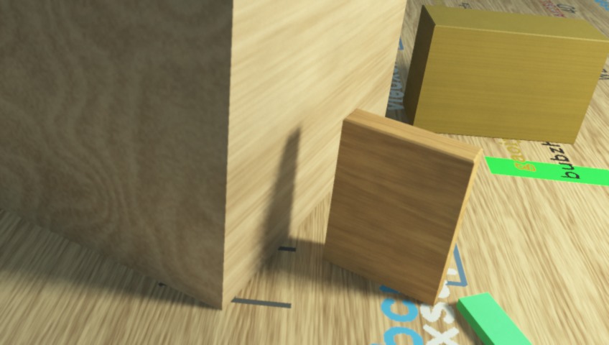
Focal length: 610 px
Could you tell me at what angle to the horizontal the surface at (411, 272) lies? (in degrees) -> About 90°.
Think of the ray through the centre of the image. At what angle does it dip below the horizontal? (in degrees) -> About 32°.
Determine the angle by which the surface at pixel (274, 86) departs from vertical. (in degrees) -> About 0°.
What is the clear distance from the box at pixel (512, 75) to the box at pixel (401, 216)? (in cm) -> About 15.1 centimeters.
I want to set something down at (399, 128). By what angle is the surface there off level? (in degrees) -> About 0°.
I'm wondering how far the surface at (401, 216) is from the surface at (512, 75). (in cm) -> About 19.4 centimeters.
